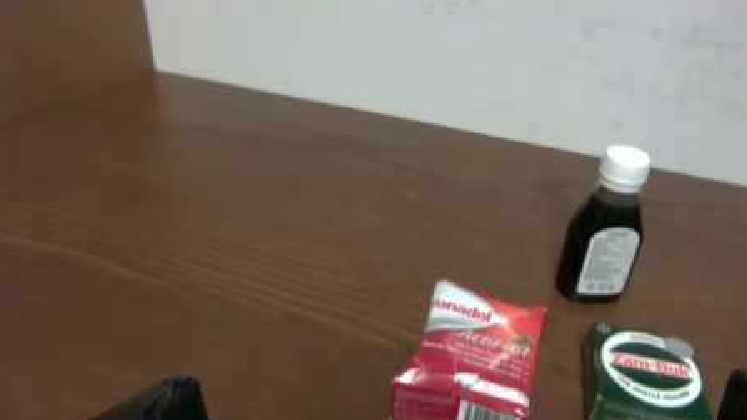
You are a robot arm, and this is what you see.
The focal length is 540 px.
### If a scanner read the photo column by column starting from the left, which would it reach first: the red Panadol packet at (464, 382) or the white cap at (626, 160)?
the red Panadol packet

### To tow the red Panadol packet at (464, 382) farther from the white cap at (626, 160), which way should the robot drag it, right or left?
left

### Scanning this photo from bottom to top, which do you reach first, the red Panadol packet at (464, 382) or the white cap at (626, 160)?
the red Panadol packet

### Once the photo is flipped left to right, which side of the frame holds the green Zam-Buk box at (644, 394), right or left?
left

